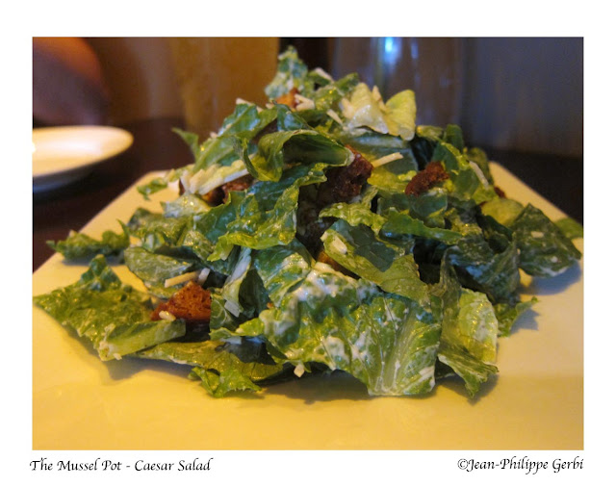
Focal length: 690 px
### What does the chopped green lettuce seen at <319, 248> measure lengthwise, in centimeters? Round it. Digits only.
22

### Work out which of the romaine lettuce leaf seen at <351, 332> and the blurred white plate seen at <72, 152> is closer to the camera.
romaine lettuce leaf

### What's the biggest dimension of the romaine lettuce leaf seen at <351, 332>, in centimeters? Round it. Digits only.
8

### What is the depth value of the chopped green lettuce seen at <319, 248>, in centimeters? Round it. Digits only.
27

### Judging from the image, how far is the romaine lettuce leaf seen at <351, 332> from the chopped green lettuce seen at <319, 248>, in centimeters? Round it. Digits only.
4

